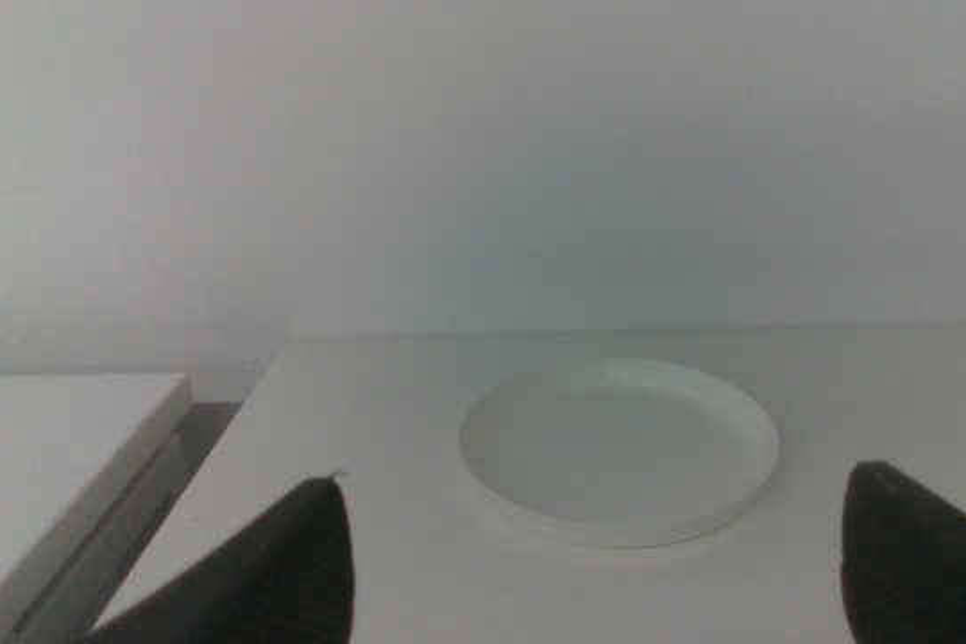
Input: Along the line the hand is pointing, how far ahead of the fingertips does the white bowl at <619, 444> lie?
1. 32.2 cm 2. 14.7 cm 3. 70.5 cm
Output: 1
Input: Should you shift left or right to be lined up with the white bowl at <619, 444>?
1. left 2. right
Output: 2
